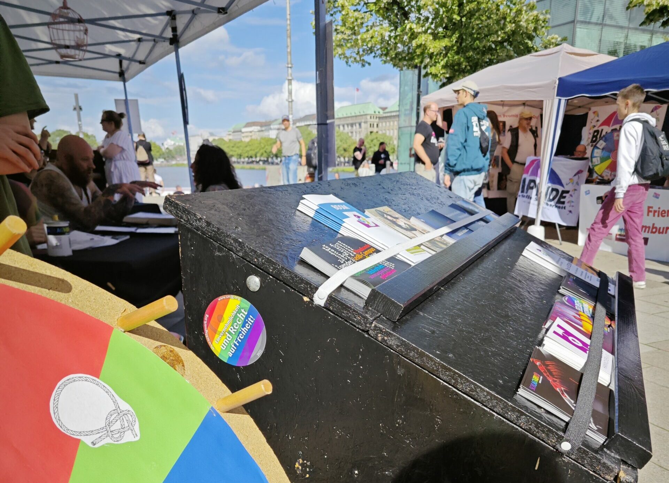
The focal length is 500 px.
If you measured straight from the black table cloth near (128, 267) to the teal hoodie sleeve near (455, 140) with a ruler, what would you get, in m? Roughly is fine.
3.3
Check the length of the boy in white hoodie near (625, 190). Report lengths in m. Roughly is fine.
1.6
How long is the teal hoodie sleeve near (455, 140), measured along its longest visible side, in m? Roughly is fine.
0.6
